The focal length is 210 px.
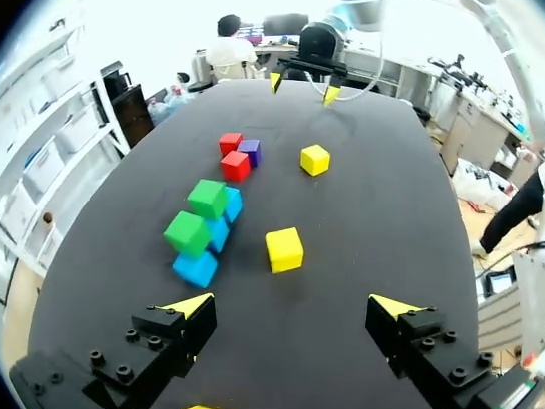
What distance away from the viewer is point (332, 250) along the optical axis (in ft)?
0.72

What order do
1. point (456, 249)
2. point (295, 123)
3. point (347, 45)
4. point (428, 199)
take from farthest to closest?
1. point (347, 45)
2. point (295, 123)
3. point (428, 199)
4. point (456, 249)

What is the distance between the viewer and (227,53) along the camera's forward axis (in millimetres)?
1546

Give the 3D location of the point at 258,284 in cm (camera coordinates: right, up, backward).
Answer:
(-1.6, -8.0, -20.1)

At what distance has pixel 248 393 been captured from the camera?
0.419 feet

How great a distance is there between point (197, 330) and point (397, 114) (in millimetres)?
617

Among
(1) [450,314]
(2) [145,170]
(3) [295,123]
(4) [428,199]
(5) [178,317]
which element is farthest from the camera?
(3) [295,123]

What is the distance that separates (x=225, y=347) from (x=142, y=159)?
0.39m

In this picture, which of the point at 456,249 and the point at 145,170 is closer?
the point at 456,249

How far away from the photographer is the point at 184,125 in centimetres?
45.5

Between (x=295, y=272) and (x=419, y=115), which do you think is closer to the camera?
(x=295, y=272)

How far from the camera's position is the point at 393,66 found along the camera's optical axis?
72.47 inches

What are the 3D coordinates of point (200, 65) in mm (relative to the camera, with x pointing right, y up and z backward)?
(-1020, 1910, -2293)

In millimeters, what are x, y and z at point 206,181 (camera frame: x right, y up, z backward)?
(-72, 26, -218)

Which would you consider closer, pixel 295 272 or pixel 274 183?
pixel 295 272

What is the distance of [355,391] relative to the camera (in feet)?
0.39

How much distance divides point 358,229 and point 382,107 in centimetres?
44.7

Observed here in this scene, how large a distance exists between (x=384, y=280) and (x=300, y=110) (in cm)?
40.9

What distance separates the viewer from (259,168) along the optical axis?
0.32m

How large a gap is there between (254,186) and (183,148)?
0.646 feet

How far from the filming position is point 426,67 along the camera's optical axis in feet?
4.95

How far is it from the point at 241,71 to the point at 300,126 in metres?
1.75

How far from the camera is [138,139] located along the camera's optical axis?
150.9cm
